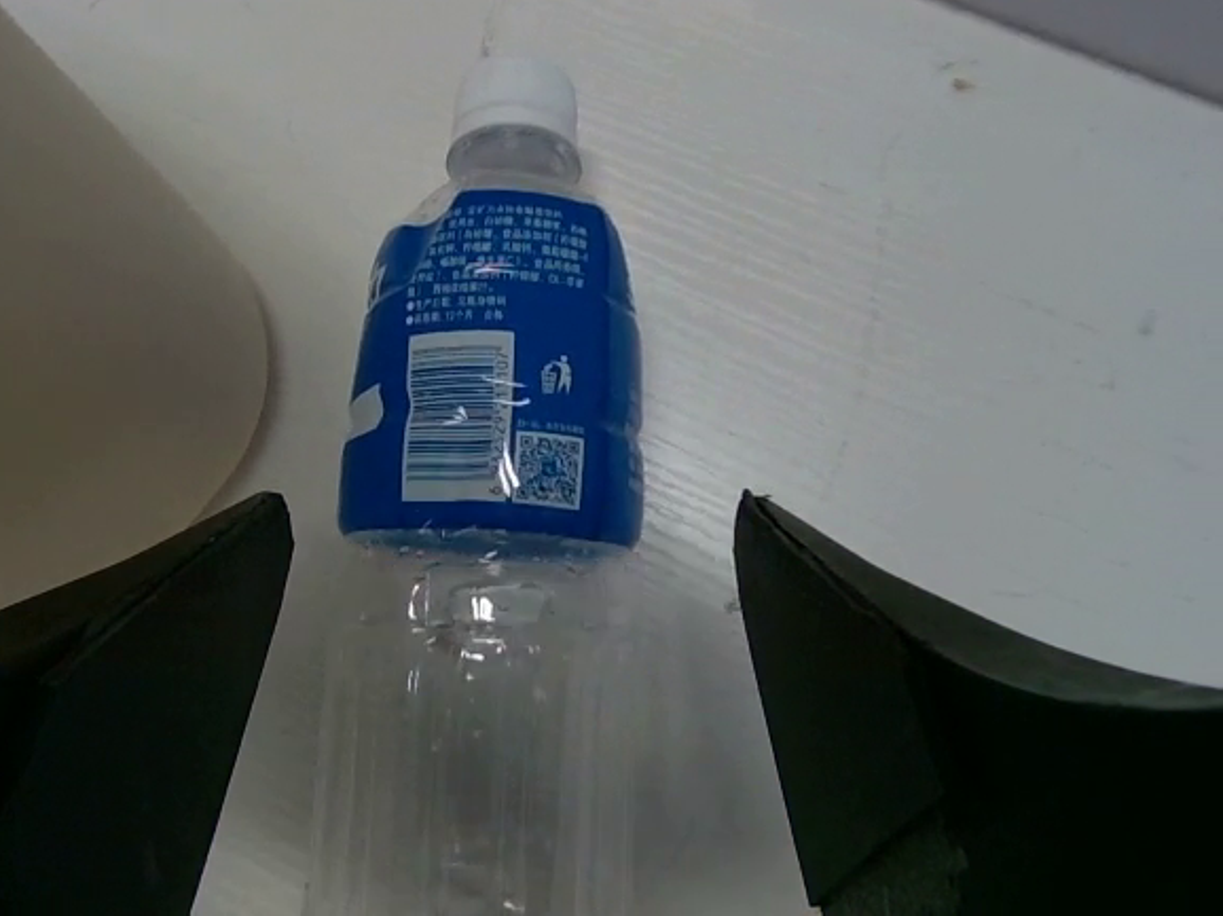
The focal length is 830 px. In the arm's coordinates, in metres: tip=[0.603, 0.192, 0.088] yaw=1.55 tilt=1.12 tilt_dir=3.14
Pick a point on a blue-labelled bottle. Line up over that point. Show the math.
Blue-labelled bottle: pixel (498, 377)
Spot straight below the gripper: (512, 514)
Offset right in the picture ≈ -0.003 m
Offset up in the picture ≈ 0.026 m
Picture right, in the arm's axes = (cos(yaw), sin(yaw)) = (cos(1.55), sin(1.55)) = (0.021, 1.000)
Picture up, in the arm's axes = (-sin(yaw), cos(yaw)) = (-1.000, 0.021)
Move = offset right · picture right + offset up · picture up = -0.003 · (0.021, 1.000) + 0.026 · (-1.000, 0.021) = (-0.026, -0.002) m
Target = tip + move = (0.603, 0.192) + (-0.026, -0.002) = (0.577, 0.190) m
Length of the move = √((-0.026)² + (-0.002)²) = 0.026 m
Lined up already (within 0.02 m)? 0.026 ≥ 0.02, so no
